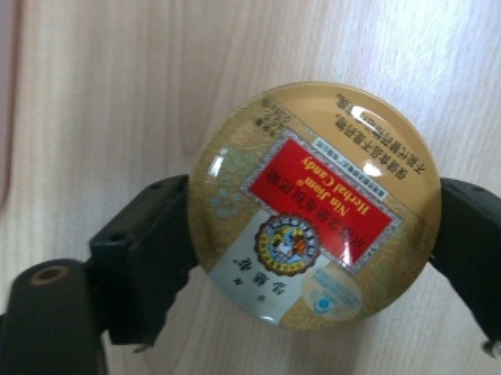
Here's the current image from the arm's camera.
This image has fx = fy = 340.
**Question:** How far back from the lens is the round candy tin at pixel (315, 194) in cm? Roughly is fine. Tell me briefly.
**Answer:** About 8 cm.

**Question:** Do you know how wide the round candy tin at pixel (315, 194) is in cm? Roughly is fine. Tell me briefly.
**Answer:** I'd put it at 6 cm.

